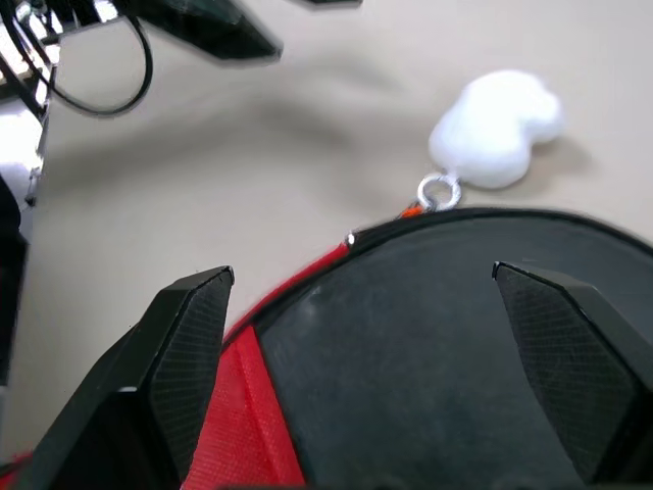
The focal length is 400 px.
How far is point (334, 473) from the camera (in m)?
0.125
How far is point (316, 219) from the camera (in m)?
0.210
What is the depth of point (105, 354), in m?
0.065
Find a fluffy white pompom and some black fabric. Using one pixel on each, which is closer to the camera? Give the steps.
Fluffy white pompom: pixel (504, 112), depth ≈ 20.6 cm
Black fabric: pixel (400, 382), depth ≈ 14.3 cm
Comparison: 14.3 < 20.6
Answer: black fabric
